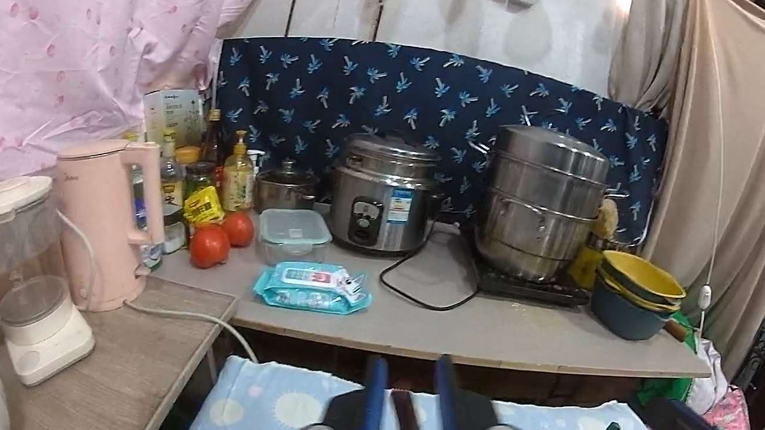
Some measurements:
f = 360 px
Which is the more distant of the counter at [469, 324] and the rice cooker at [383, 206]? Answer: The rice cooker.
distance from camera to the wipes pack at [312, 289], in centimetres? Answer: About 59.1cm.
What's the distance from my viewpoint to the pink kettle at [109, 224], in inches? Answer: About 15.0in.
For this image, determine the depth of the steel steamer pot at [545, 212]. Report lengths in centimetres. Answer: About 69.0cm.
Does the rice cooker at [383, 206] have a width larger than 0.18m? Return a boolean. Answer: True
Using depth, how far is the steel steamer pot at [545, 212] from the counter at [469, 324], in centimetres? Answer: About 27.3cm.
